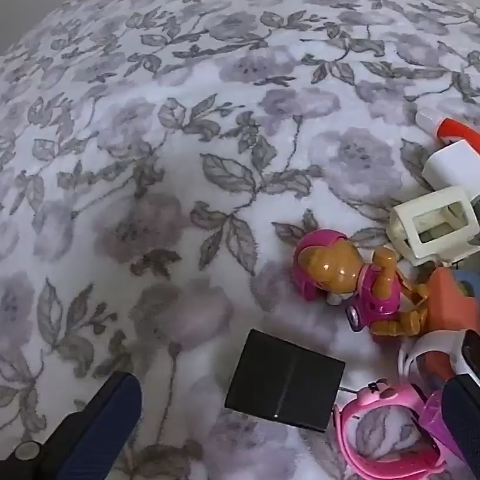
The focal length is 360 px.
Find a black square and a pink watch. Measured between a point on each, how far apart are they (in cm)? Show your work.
Black square: at (286, 383), depth ≈ 16.6 cm
Pink watch: at (410, 468), depth ≈ 15.9 cm
Gap across the image ≈ 8.1 cm
Depth gap = 16.6 - 15.9 = 0.7 cm
Straight-line distance = √(gap across the image² + depth gap²) = √(8.1² + 0.7²) = 8.1 cm
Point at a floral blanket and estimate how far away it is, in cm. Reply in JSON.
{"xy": [110, 206], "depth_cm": 25.0}
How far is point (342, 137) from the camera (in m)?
0.263
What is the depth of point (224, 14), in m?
0.369
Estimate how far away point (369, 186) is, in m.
0.243
